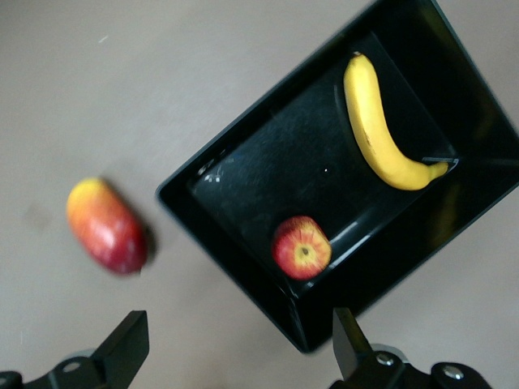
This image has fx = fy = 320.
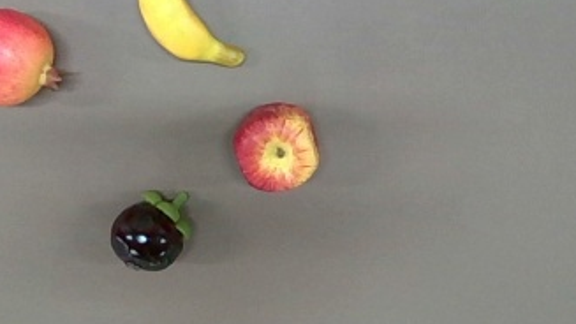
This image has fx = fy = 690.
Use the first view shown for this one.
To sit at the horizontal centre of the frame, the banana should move left.
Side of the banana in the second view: left.
